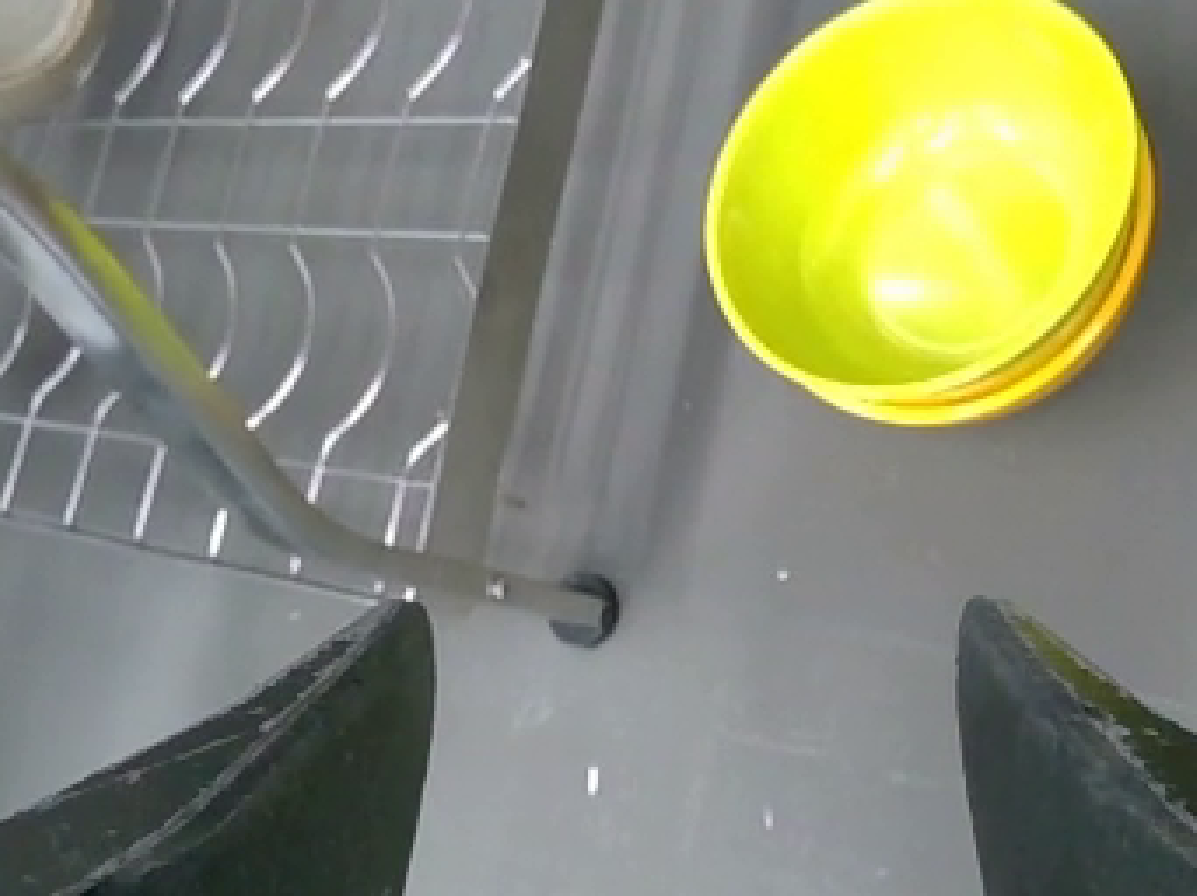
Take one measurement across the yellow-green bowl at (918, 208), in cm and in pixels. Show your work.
Real size: about 11.3 cm
Opposite edges: (735, 331), (1107, 52)
Size in pixels = sqrt((1107 - 735)^2 + (331 - 52)^2) = 465 px
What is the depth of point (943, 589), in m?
0.395
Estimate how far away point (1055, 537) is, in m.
0.384
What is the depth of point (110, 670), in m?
0.543
